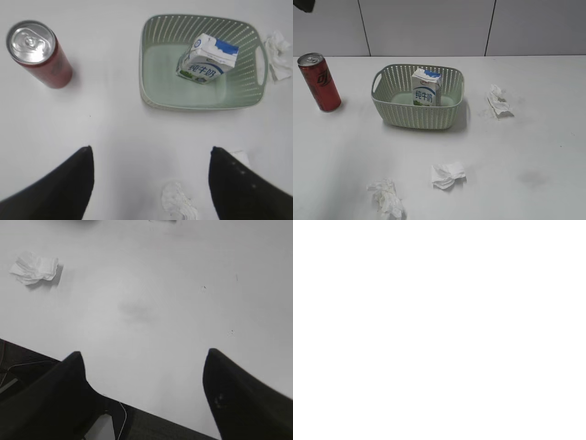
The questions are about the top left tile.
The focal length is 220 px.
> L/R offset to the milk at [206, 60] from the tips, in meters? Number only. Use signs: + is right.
0.091
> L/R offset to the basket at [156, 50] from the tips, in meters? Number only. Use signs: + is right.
0.012
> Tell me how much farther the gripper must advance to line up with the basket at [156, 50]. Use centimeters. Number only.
36.8
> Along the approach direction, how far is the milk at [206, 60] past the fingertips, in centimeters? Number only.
26.6
